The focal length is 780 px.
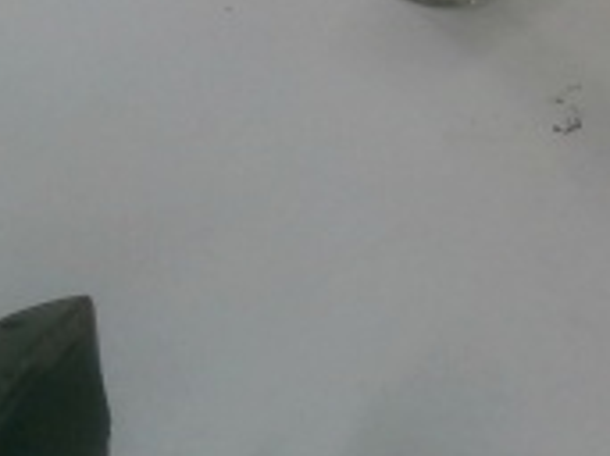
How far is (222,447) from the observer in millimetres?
144

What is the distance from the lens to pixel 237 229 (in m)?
0.19

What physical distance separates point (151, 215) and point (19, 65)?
0.07 meters

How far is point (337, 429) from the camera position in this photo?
0.15m

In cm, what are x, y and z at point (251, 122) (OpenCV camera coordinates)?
(-1.4, -2.9, 21.8)

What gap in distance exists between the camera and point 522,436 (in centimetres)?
15.3

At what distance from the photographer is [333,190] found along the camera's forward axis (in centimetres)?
20.2

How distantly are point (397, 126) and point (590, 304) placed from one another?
0.251 feet

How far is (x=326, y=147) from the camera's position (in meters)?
0.21

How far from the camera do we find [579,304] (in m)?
0.18

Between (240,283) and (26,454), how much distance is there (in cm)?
10.2

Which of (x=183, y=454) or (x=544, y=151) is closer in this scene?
(x=183, y=454)

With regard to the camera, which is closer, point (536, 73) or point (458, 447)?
point (458, 447)

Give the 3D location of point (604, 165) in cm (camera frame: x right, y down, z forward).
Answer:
(8.8, -1.8, 22.4)

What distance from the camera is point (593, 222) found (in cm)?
20.5

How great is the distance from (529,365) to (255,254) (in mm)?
67

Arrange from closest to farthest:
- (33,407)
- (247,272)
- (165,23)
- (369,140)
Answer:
(33,407) → (247,272) → (369,140) → (165,23)

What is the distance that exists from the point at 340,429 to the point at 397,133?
0.10 metres

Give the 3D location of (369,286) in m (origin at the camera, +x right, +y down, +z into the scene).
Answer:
(0.015, 0.014, 0.178)

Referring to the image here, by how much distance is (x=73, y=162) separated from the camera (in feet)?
0.65

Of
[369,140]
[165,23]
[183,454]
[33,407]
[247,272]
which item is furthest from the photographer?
[165,23]

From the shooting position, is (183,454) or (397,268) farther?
(397,268)

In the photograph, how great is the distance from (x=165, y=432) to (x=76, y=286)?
41mm
